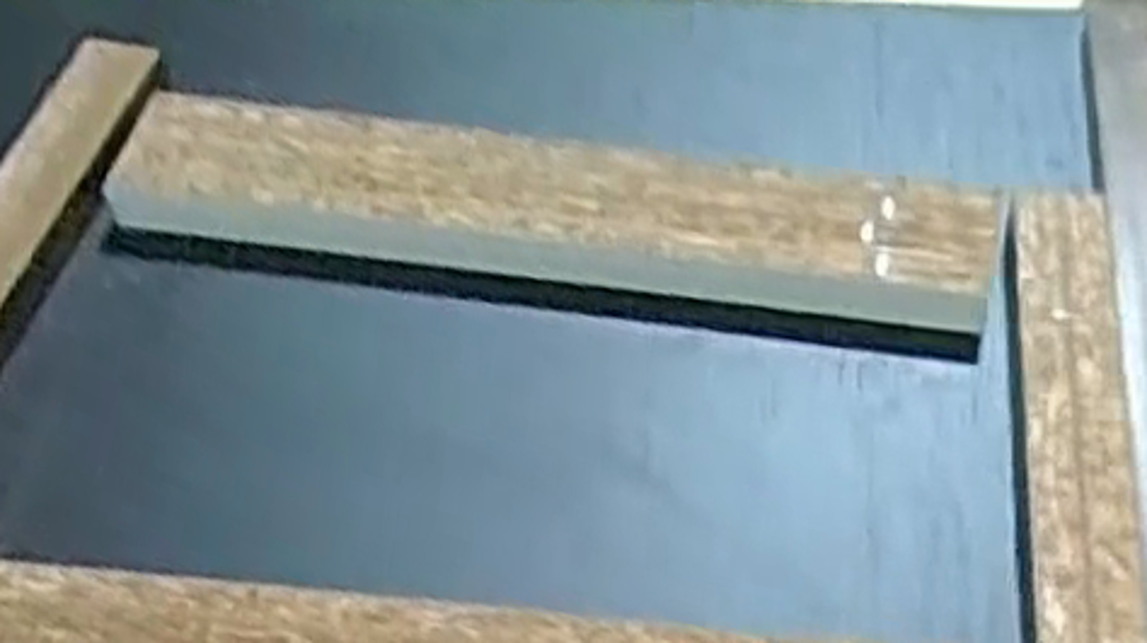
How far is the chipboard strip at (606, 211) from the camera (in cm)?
57.0
